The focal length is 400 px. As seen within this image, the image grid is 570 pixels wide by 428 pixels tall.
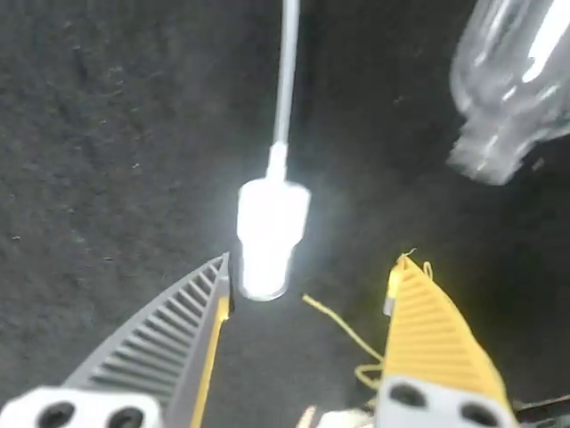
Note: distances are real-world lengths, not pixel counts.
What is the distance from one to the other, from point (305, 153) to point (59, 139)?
88 millimetres

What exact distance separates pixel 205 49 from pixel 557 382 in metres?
0.22

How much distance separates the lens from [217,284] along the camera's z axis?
11.4cm

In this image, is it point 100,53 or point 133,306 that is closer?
point 100,53

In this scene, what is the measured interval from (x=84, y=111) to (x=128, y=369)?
0.10 m

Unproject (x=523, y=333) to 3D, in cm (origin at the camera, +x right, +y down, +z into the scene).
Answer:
(11.1, 5.6, 18.1)

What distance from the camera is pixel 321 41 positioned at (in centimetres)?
13.1

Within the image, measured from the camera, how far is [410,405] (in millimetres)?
76

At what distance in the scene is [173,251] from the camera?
164 mm

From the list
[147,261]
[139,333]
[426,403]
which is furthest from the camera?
[147,261]

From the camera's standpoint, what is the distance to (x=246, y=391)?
7.77 inches

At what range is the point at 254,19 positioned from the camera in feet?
0.42

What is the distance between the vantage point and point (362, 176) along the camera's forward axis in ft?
0.49

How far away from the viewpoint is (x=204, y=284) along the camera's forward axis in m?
0.11

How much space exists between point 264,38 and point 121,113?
0.06 meters

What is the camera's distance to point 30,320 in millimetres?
179

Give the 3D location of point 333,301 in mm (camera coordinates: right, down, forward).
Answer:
(26, 40, 174)

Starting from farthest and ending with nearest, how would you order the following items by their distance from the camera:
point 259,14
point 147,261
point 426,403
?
1. point 147,261
2. point 259,14
3. point 426,403

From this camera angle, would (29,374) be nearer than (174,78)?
No

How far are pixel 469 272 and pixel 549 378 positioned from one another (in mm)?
80

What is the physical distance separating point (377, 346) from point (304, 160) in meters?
0.10

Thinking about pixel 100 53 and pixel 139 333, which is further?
pixel 100 53

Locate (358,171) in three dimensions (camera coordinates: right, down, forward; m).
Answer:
(0.031, -0.014, 0.149)
